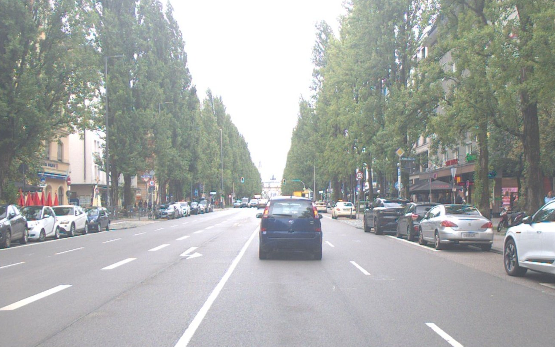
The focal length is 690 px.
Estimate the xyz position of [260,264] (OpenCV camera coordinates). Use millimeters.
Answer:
(-409, 2105, 16837)

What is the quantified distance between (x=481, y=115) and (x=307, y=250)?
15.3 meters

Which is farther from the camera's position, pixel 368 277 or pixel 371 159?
pixel 371 159

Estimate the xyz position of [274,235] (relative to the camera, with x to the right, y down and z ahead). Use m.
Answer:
(-0.08, 1.49, 17.40)

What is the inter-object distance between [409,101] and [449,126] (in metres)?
2.43

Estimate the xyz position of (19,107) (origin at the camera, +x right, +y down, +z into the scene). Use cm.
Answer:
(-1459, -355, 3957)

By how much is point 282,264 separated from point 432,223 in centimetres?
810

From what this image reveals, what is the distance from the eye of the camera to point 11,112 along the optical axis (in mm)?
39718

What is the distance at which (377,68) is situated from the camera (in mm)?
55774

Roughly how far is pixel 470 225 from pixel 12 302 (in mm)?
14619

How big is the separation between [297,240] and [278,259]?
871 mm

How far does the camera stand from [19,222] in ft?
91.5

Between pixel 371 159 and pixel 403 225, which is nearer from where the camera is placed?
pixel 403 225

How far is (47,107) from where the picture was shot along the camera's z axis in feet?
137

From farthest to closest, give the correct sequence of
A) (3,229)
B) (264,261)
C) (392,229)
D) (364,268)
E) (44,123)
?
(44,123), (392,229), (3,229), (264,261), (364,268)

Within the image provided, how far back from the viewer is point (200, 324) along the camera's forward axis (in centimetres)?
856

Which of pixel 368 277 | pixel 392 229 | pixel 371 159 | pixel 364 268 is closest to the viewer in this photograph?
pixel 368 277

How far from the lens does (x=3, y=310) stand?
32.8ft

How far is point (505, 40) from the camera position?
70.6 ft

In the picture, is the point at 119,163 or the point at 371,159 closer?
the point at 371,159

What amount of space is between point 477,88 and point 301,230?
16195mm

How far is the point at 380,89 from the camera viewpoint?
69.1m

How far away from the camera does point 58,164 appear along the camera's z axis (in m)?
74.3
